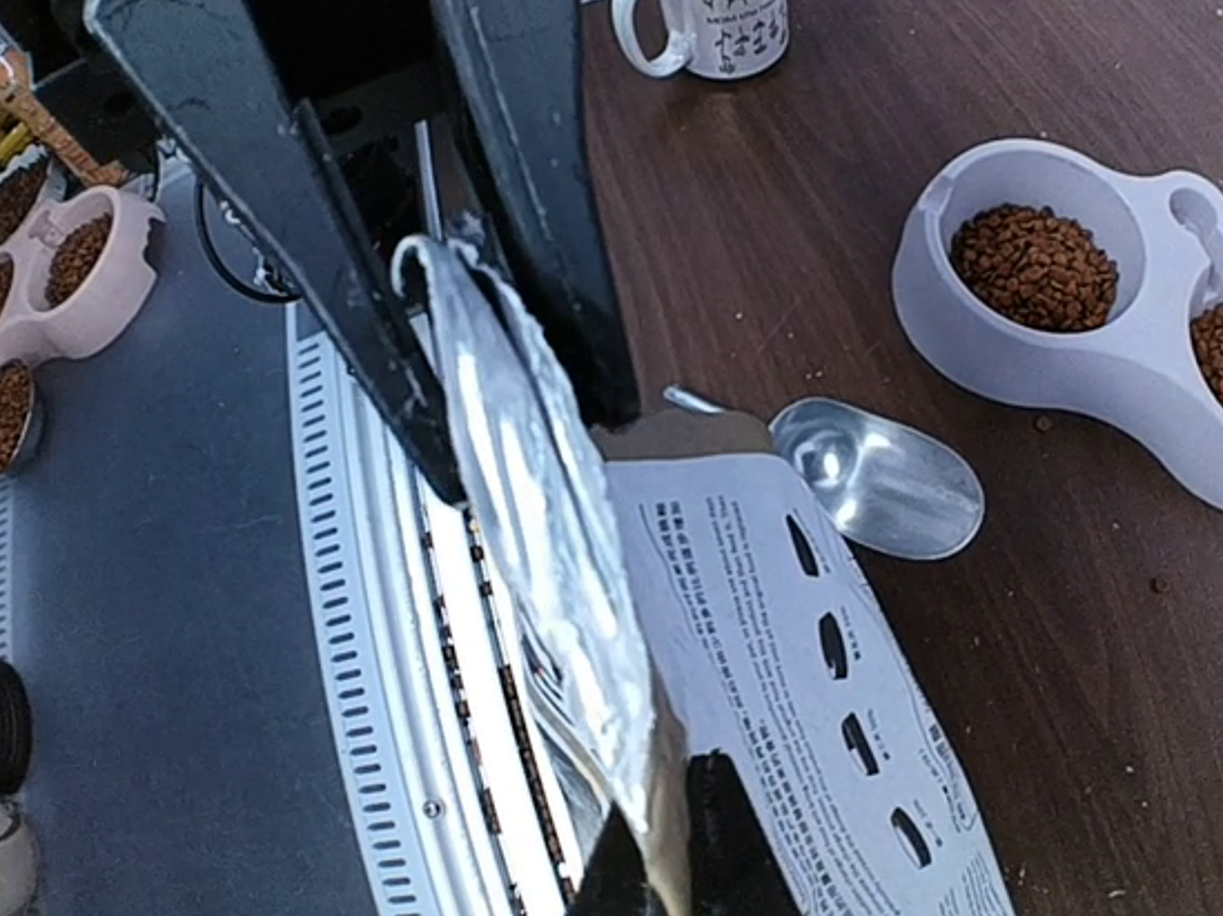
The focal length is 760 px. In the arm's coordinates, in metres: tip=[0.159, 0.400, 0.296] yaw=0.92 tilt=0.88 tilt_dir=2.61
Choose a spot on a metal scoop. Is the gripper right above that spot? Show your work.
Metal scoop: pixel (898, 493)
Going straight down, the gripper lands at: (769, 741)
Error right in the image ≈ 0.068 m
Error up in the image ≈ 0.110 m
Image right, in the arm's axes = (cos(yaw), sin(yaw)) = (cos(0.92), sin(0.92)) = (0.606, 0.796)
Image up, in the arm's axes = (-sin(yaw), cos(yaw)) = (-0.796, 0.606)
Move = error right * image right + error up * image up = 0.068 * (0.606, 0.796) + 0.110 * (-0.796, 0.606) = (-0.046, 0.121) m
Target = tip + move = (0.159, 0.400) + (-0.046, 0.121) = (0.113, 0.521) m
Length of the move = sqrt((-0.046)^2 + 0.121^2) = 0.129 m
Lined up (within 0.02 m)? 0.129 >= 0.02, so no
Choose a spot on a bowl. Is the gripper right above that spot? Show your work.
Bowl: pixel (1186, 255)
Going straight down, the gripper lands at: (769, 741)
Error right in the image ≈ 0.255 m
Error up in the image ≈ 0.219 m
Image right, in the arm's axes = (cos(yaw), sin(yaw)) = (cos(0.92), sin(0.92)) = (0.606, 0.796)
Image up, in the arm's axes = (-sin(yaw), cos(yaw)) = (-0.796, 0.606)
Move = error right * image right + error up * image up = 0.255 * (0.606, 0.796) + 0.219 * (-0.796, 0.606) = (-0.020, 0.336) m
Target = tip + move = (0.159, 0.400) + (-0.020, 0.336) = (0.139, 0.736) m
Length of the move = sqrt((-0.020)^2 + 0.336^2) = 0.337 m
Lined up (within 0.02 m)? 0.337 >= 0.02, so no
